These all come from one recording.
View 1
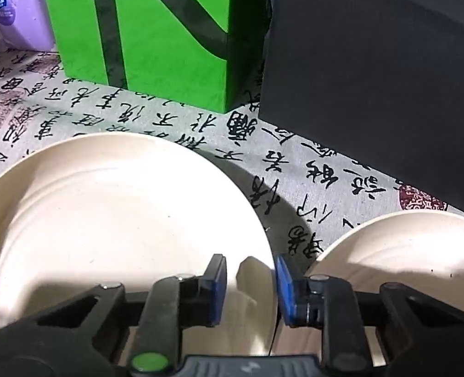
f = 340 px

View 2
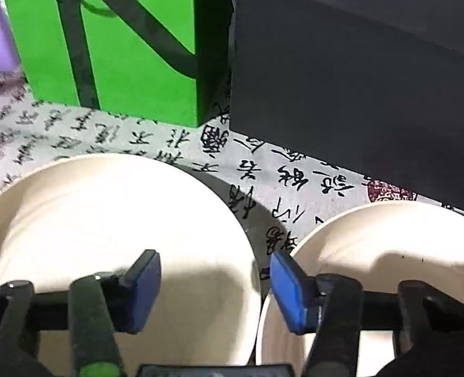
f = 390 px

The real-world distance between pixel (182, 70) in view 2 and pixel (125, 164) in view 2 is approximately 82 millimetres.
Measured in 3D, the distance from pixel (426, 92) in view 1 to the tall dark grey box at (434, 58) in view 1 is 24 millimetres.
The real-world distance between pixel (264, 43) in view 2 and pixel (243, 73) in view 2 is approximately 32 millimetres.
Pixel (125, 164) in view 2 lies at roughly 265 millimetres from the camera.
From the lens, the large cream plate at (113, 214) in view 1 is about 212 millimetres away.
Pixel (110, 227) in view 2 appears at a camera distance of 263 millimetres.
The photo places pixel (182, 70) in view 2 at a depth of 280 millimetres.
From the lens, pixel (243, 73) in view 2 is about 274 millimetres away.
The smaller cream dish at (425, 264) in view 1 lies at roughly 190 millimetres from the camera.
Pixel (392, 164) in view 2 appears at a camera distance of 276 millimetres.
